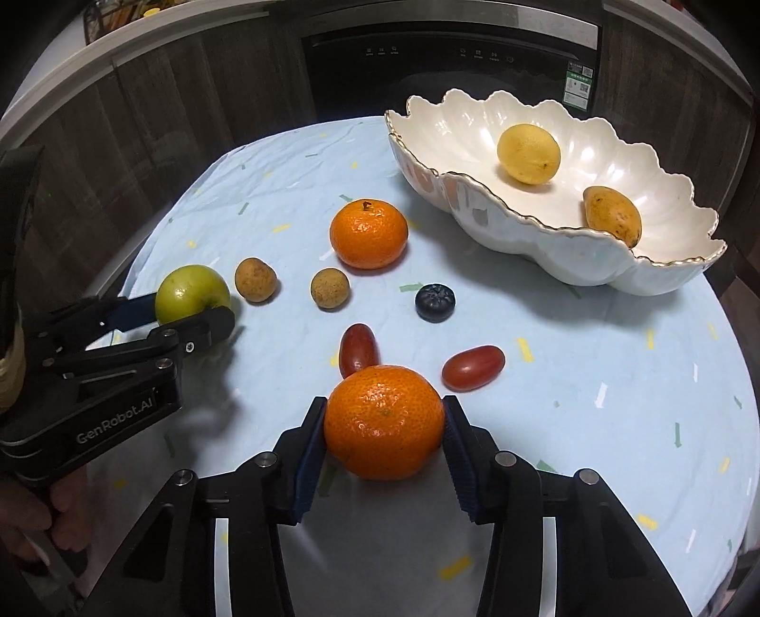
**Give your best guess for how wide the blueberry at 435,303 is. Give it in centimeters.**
That'd be about 2.1cm.

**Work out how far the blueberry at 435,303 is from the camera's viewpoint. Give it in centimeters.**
Maybe 14.7cm.

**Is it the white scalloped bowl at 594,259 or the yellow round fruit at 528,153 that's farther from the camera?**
The yellow round fruit is deeper.

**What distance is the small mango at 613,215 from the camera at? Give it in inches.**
Somewhere near 5.6in.

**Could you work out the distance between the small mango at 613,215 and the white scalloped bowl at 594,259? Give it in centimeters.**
I'd say 9.4cm.

